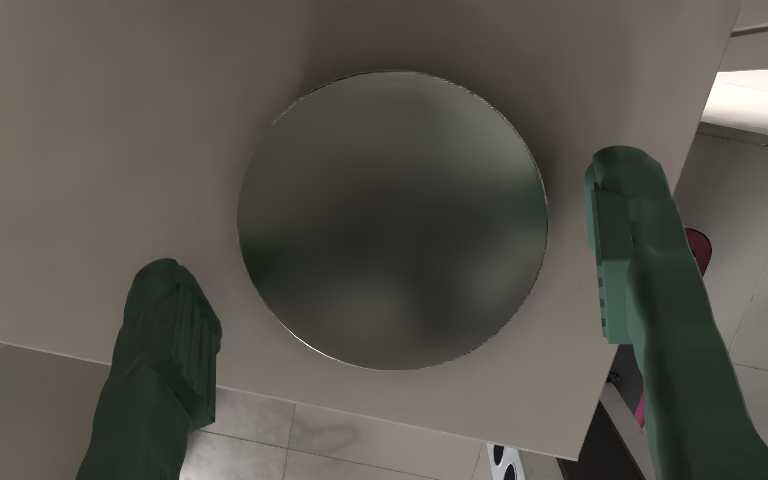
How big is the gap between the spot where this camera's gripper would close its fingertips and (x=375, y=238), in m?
0.008

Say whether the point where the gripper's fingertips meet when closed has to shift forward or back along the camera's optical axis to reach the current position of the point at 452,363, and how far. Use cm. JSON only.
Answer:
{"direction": "forward", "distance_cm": 3.4}

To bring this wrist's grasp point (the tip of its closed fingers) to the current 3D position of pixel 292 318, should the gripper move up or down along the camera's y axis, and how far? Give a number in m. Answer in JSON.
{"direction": "down", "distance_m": 0.020}

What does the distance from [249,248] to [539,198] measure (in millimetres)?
81

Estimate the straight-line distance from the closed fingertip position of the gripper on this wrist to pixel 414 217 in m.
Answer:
0.012

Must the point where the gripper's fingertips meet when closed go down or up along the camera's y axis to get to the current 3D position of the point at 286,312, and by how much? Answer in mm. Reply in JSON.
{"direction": "down", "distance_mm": 18}

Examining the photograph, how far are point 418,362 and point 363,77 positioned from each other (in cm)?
8.2

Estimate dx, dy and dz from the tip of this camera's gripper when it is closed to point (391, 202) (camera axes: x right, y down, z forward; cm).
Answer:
(0.1, -1.3, 0.3)

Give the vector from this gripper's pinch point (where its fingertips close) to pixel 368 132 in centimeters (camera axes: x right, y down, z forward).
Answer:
(-0.5, -3.1, -0.2)

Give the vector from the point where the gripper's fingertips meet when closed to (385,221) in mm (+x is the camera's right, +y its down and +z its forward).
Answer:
(0, -8, 5)

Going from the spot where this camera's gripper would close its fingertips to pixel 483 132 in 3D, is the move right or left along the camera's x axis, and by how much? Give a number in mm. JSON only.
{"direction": "right", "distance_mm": 25}

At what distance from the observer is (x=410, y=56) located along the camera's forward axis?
143 millimetres

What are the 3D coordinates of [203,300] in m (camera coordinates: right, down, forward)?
(-0.048, 0.016, 0.136)

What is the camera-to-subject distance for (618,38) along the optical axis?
13.8 centimetres

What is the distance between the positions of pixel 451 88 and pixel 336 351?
0.081 metres

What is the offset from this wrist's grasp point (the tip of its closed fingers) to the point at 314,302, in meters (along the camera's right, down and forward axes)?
(-0.021, 0.015, 0.013)

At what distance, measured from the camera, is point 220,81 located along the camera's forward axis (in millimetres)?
149

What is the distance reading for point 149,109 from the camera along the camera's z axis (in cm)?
15.2

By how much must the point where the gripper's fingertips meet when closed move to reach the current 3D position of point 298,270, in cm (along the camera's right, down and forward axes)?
(-2.5, 0.6, 1.1)

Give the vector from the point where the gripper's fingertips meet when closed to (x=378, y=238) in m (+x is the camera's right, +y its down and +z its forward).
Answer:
(-0.002, -0.003, 0.006)
